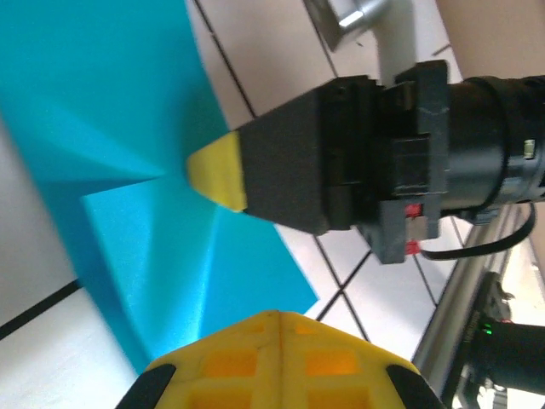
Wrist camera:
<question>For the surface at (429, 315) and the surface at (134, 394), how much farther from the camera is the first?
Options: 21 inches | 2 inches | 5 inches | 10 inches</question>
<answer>10 inches</answer>
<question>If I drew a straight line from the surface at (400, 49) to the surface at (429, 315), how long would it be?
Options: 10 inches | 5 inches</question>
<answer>10 inches</answer>
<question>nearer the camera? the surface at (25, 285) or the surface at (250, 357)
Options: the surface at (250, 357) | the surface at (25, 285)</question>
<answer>the surface at (250, 357)</answer>
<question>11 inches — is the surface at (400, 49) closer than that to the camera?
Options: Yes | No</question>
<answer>Yes</answer>
